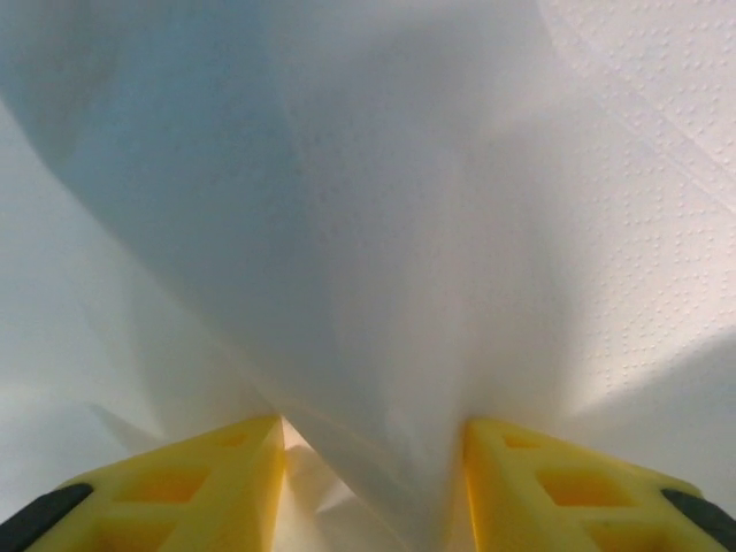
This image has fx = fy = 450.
Please report the distance between the lens and pixel (x=453, y=339). No need to be exact.
=> I'd estimate 8 cm.
what is distance of pixel (x=616, y=97) to the camera
No need to be exact.
=> Looks like 7 cm.
Range to pixel (x=377, y=477)? No need to be exact.
=> It's about 9 cm away.
Find the depth of pixel (x=130, y=223). No need to be exact.
=> 8 cm, roughly.
how far is pixel (x=33, y=350) from pixel (x=616, y=97) in real life
No need to be exact.
=> Close to 11 cm.
Pixel (x=453, y=339) and pixel (x=237, y=185): distance? No need to be exact.
=> They're about 5 cm apart.
What's the depth to pixel (x=237, y=185)? No need to be exact.
=> Roughly 7 cm from the viewpoint.
How far is pixel (x=33, y=350) from me, looking through this camera? No need to be exact.
=> 8 cm, roughly.
